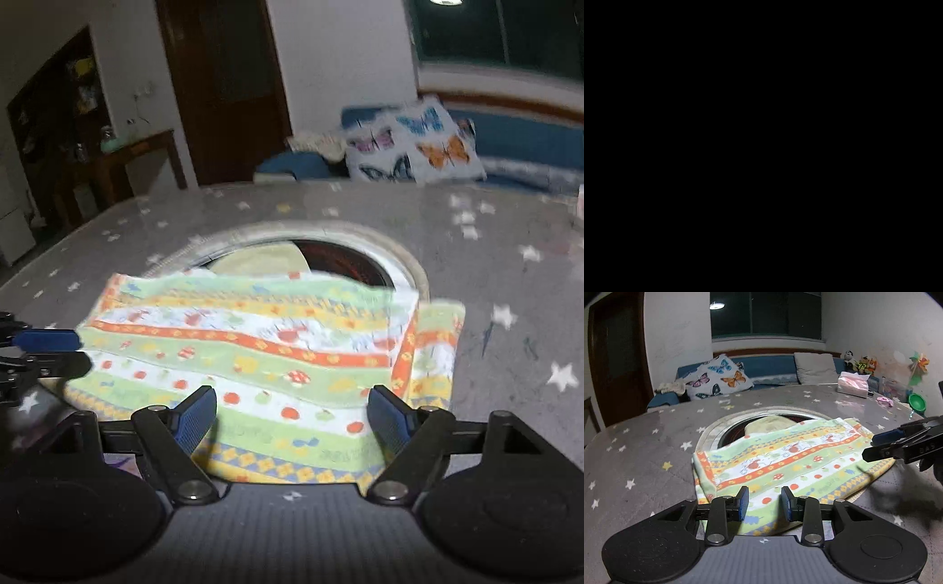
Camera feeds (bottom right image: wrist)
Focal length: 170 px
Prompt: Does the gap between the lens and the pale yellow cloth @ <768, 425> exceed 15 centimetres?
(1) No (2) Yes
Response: 2

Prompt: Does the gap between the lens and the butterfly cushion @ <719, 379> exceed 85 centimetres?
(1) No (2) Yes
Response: 2

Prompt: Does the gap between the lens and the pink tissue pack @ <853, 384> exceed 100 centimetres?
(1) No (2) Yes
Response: 1

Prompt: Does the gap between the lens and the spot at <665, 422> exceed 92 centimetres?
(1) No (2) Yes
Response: 1

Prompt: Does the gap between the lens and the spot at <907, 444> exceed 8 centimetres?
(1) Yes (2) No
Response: 1

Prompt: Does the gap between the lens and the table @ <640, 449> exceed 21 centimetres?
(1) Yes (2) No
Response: 1

